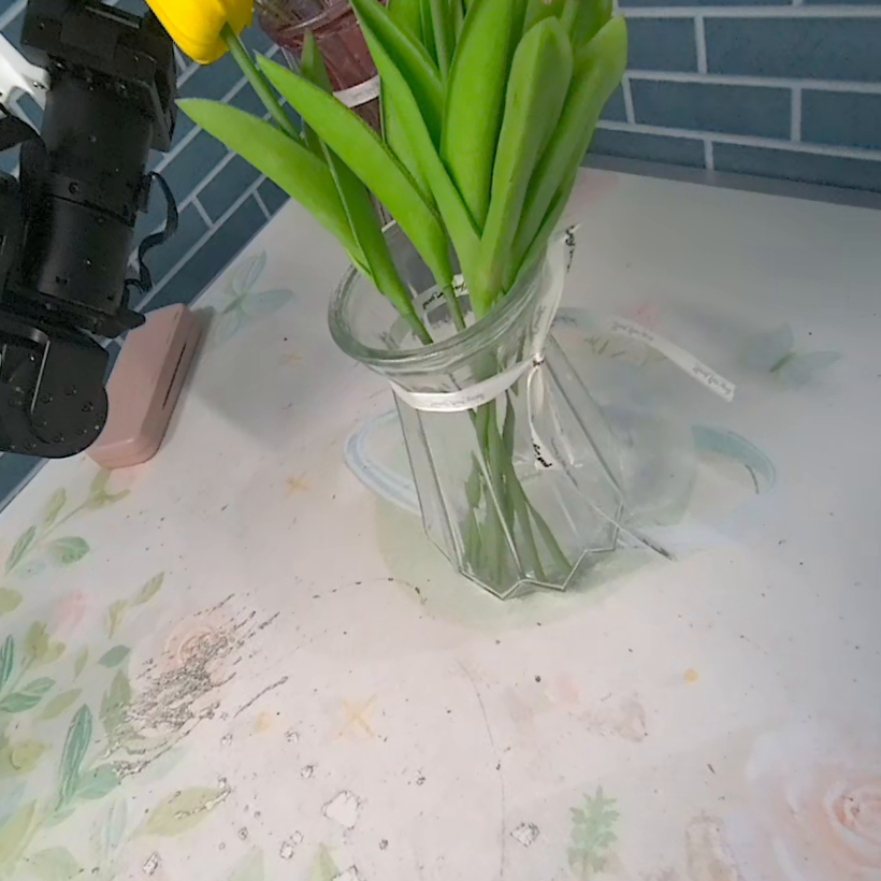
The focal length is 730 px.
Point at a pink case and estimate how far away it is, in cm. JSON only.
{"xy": [146, 385], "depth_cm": 64.7}
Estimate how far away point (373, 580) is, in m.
0.466
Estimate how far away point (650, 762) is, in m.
0.342
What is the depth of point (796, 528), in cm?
36.7
